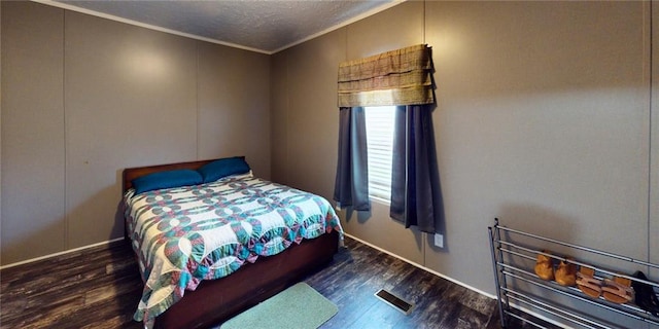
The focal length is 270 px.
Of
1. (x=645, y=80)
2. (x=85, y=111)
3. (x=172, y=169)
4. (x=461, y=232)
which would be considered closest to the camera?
(x=645, y=80)

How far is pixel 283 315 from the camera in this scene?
6.70 ft

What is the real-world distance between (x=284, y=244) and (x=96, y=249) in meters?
2.40

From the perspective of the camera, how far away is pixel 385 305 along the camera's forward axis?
7.06 ft

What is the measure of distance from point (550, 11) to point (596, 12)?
0.79 feet

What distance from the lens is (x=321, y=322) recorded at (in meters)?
1.96

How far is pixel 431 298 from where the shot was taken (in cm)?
224

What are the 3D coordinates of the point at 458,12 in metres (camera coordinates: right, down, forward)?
(1.08, -1.26, 2.27)

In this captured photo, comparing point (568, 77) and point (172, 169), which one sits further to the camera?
point (172, 169)

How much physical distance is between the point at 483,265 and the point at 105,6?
444cm

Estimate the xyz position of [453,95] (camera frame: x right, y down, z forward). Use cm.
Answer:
(107, -60, 236)

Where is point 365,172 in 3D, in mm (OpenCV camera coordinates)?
(412, 90, 3166)

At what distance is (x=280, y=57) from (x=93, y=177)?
290cm

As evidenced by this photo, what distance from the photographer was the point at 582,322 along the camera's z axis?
1804mm

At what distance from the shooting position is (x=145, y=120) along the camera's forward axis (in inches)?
133

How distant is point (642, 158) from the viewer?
5.16 feet

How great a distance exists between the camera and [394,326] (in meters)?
1.94

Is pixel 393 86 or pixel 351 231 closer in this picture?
pixel 393 86

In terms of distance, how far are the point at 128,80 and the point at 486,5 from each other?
12.4ft

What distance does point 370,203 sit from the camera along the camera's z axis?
318 centimetres

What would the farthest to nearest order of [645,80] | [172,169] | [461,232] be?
[172,169] → [461,232] → [645,80]

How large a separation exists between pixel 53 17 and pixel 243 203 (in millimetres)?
2695

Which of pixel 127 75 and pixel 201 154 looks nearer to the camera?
pixel 127 75
